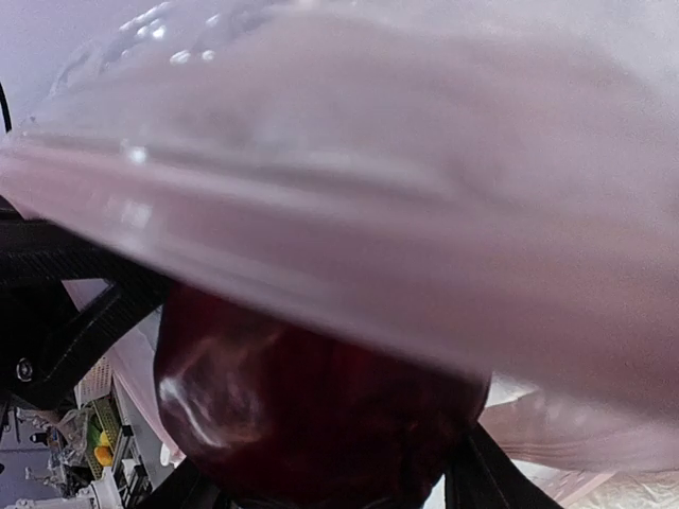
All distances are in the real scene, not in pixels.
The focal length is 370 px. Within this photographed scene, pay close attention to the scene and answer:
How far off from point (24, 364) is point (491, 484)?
11.8 cm

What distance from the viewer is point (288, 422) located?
0.052 meters

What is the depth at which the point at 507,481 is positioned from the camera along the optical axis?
5.3cm

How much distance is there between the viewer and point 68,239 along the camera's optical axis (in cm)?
6.1

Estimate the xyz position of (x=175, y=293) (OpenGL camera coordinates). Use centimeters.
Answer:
(-3.0, -0.8, -6.7)

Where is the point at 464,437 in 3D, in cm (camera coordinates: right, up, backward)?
(2.7, -3.7, -6.4)

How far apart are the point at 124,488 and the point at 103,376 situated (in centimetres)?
31.4

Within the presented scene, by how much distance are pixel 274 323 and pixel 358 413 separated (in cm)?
2.0

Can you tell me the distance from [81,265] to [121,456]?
3.316ft

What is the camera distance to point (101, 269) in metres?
0.066

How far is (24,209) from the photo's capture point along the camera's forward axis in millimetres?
62

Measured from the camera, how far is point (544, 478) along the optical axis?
18.0cm

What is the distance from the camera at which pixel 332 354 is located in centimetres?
5.6

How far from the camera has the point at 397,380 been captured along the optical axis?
57 millimetres

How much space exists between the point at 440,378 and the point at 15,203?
98 mm

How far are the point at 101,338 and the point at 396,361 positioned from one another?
72 mm

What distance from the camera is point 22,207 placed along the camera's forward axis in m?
0.062

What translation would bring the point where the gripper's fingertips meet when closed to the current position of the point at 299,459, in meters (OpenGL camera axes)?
(-0.006, 0.019, 0.042)

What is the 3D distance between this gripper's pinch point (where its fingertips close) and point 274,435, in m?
0.049

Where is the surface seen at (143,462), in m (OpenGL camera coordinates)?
(-0.428, -0.483, -0.667)
